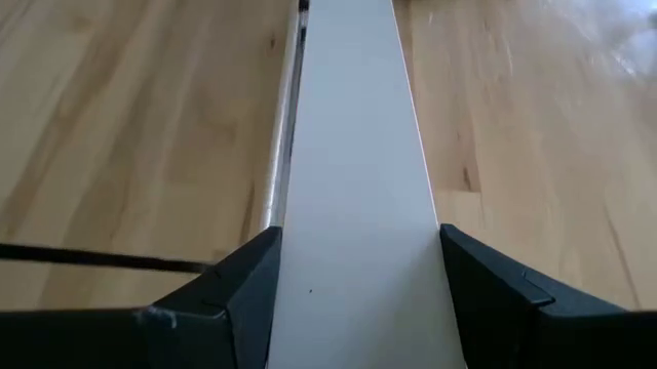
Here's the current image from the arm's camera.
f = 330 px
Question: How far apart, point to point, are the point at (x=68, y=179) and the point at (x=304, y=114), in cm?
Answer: About 18.2 centimeters.

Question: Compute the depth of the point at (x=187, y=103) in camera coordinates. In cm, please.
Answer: About 24.6 centimeters.

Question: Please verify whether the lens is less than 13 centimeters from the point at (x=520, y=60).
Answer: No.

